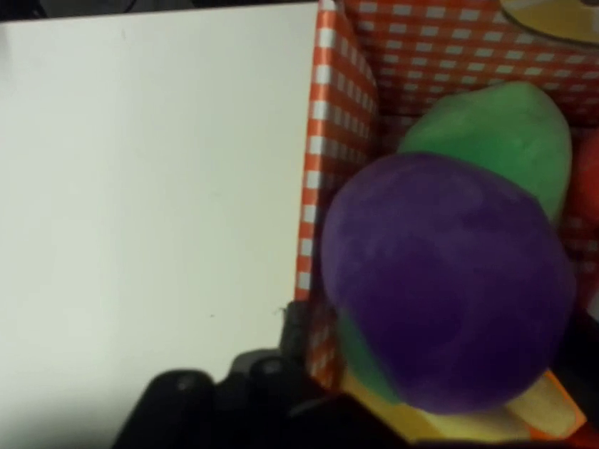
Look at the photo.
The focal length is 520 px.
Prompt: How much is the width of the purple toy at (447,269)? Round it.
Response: To fit around the purple toy at (447,269), the fingers should spread 0.06 meters.

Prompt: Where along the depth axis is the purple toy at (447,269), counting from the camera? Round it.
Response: From where the picture was taken, the purple toy at (447,269) is about 0.13 meters away.

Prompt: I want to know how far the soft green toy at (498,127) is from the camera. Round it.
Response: The camera sees the soft green toy at (498,127) at a depth of 0.19 meters.

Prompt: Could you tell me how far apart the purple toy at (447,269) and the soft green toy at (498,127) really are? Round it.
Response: The distance of the purple toy at (447,269) from the soft green toy at (498,127) is about 0.08 meters.

